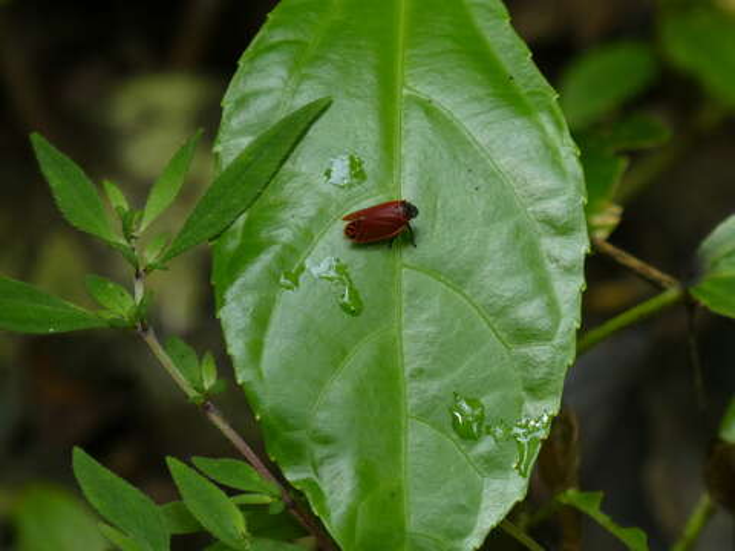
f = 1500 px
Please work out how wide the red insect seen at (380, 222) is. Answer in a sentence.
Side to side, the width of the red insect seen at (380, 222) is about 0.005 metres.
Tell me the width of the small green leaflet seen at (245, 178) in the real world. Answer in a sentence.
In reality, the small green leaflet seen at (245, 178) is 0.007 metres wide.
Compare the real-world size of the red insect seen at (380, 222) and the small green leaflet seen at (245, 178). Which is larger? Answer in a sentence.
The bigger of the two, the red insect seen at (380, 222) or the small green leaflet seen at (245, 178), is the small green leaflet.
